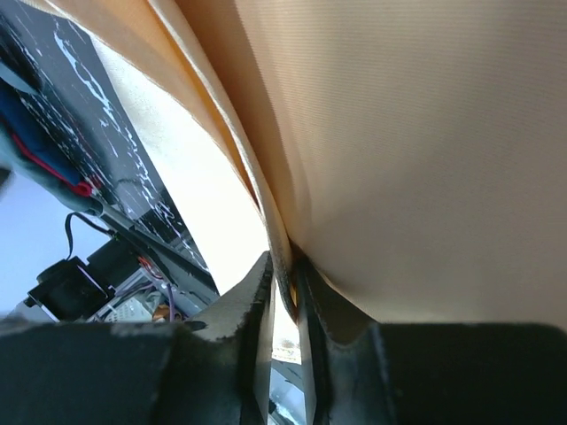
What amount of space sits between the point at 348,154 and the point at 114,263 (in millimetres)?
503

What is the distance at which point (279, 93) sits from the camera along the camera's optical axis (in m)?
0.09

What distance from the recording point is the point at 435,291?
9.7 centimetres

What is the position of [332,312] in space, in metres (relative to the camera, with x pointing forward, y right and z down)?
(0.085, 0.011, 0.023)

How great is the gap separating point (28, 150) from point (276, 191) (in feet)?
1.45

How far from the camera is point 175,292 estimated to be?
0.59 metres

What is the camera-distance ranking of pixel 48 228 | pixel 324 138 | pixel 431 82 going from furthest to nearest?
1. pixel 48 228
2. pixel 324 138
3. pixel 431 82

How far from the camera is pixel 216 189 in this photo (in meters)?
0.15

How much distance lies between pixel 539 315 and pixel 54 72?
0.28 meters

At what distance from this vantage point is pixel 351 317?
8.1 cm

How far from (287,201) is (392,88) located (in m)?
0.06

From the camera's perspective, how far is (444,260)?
3.43 inches

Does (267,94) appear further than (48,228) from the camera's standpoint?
No

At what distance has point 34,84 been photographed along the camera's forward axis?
29.5cm

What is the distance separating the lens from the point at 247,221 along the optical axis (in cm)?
14.7

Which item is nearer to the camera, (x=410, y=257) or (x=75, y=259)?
(x=410, y=257)

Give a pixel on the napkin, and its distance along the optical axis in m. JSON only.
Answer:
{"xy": [399, 150], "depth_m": 0.074}

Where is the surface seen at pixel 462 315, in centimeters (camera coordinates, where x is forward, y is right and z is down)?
(9.7, 4.9, 2.8)
